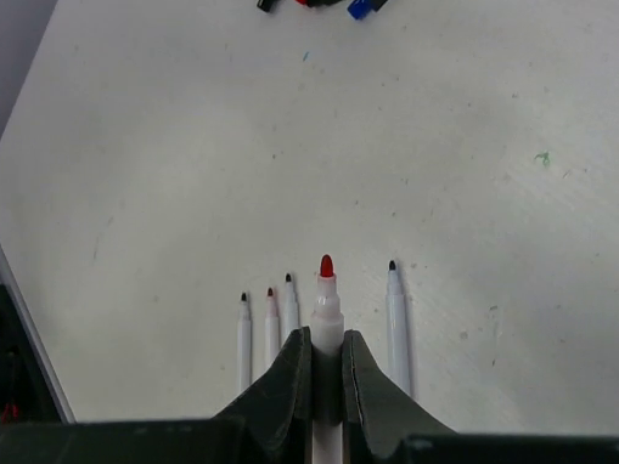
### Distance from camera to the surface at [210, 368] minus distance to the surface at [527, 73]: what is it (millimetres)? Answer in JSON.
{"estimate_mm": 98}

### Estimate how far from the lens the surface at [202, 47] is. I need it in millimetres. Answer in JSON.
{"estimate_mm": 363}

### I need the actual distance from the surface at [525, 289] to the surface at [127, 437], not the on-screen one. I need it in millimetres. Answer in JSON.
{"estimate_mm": 201}

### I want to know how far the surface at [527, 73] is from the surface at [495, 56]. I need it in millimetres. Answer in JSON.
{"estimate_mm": 18}

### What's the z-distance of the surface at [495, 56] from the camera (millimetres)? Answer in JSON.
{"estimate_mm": 225}

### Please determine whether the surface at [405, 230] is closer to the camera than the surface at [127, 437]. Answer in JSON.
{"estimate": false}

